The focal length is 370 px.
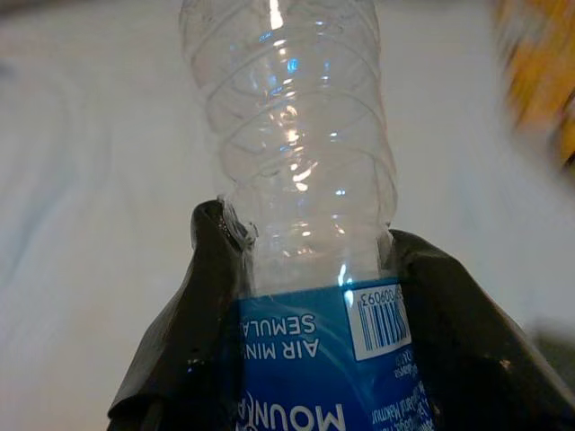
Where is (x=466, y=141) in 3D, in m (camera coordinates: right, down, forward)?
(0.174, -0.068, 0.352)

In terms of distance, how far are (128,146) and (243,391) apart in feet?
1.060

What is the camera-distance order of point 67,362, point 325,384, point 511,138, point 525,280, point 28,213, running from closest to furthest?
point 325,384 < point 67,362 < point 525,280 < point 28,213 < point 511,138

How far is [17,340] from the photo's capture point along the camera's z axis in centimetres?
19.4

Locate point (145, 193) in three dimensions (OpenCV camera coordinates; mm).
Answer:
(-112, -14, 288)

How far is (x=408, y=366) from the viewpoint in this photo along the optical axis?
0.067 meters

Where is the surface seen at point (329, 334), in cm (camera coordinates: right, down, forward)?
(0.7, 2.1, 6.2)

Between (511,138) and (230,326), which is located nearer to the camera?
(230,326)

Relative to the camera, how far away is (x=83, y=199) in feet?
0.918

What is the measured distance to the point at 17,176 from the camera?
0.300 m

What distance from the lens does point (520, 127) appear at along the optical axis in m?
0.345

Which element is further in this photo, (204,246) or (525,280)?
(525,280)

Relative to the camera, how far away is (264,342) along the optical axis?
0.215ft

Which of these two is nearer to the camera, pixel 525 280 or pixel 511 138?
pixel 525 280

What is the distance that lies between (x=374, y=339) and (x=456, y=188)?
265mm

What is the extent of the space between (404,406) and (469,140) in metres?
0.345

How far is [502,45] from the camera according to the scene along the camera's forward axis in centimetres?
55.5

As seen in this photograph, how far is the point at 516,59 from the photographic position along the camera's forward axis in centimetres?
49.6

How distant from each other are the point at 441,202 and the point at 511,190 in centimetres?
6.3

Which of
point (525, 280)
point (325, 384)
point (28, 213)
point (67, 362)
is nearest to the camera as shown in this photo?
point (325, 384)

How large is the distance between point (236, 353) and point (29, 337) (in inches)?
7.40

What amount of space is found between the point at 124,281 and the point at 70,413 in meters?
0.075

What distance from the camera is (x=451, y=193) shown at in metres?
0.290
